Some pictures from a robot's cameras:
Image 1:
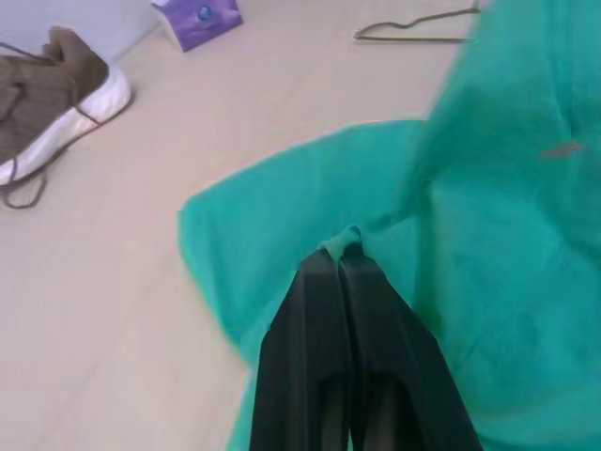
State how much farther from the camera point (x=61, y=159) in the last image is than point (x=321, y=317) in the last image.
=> From the camera, point (x=61, y=159) in the last image is more distant than point (x=321, y=317) in the last image by 0.414m.
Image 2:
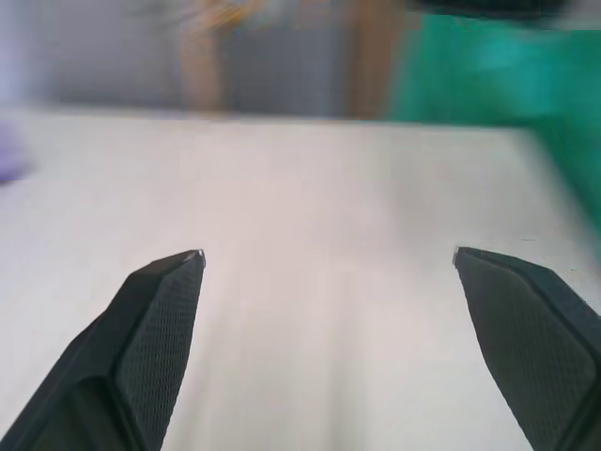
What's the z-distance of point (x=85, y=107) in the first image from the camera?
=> Point (x=85, y=107) in the first image lies at roughly 0.485m from the camera.
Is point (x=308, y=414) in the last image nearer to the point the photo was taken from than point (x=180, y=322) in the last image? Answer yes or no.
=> No
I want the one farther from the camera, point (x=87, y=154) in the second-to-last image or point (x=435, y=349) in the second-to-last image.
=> Looking at point (x=87, y=154) in the second-to-last image and point (x=435, y=349) in the second-to-last image, the one further back is point (x=87, y=154) in the second-to-last image.
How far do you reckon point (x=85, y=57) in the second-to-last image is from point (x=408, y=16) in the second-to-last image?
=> The vector from point (x=85, y=57) in the second-to-last image to point (x=408, y=16) in the second-to-last image has a length of 0.441m.
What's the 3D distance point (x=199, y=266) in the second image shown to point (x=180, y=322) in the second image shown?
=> In the real scene, point (x=199, y=266) in the second image shown and point (x=180, y=322) in the second image shown are separated by 0.021m, point to point.
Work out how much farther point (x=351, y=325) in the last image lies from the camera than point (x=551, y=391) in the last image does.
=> Point (x=351, y=325) in the last image is more remote from the camera than point (x=551, y=391) in the last image by 0.177m.
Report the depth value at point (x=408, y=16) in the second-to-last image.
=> Along the camera's viewing axis, point (x=408, y=16) in the second-to-last image is 0.515m out.
